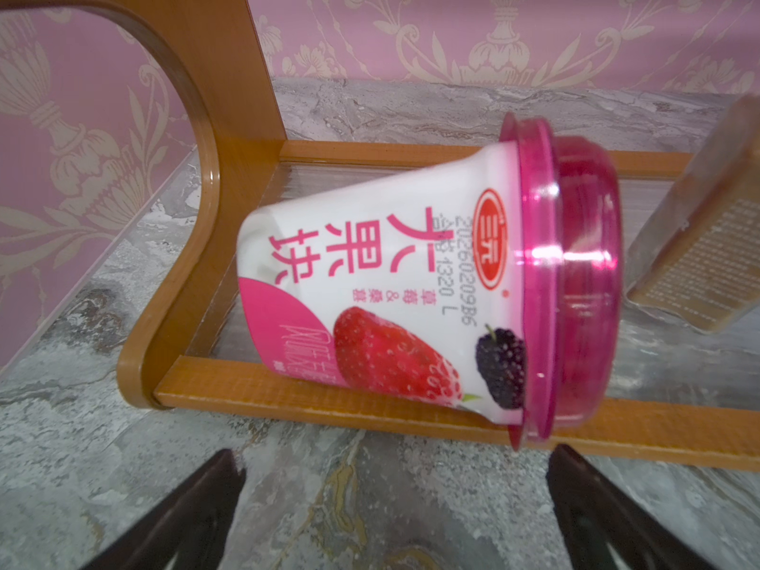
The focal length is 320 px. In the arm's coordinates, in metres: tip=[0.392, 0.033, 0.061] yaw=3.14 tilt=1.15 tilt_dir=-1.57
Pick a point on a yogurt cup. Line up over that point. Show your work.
Yogurt cup: at (386, 296)
Going straight down, the gripper lands at: (396, 488)
Error right in the image ≈ -0.002 m
Error up in the image ≈ 0.034 m
Image right, in the arm's axes = (cos(yaw), sin(yaw)) = (cos(3.14), sin(3.14)) = (-1.000, 0.002)
Image up, in the arm's axes = (-sin(yaw), cos(yaw)) = (-0.002, -1.000)
Move = error right × image right + error up × image up = -0.002 × (-1.000, 0.002) + 0.034 × (-0.002, -1.000) = (0.002, -0.034) m
New position = tip + move = (0.392, 0.033) + (0.002, -0.034) = (0.394, -0.001) m
Distance to move = √(0.002² + (-0.034)²) = 0.034 m
Lined up to begin with (within 0.02 m)? 0.034 ≥ 0.02, so no
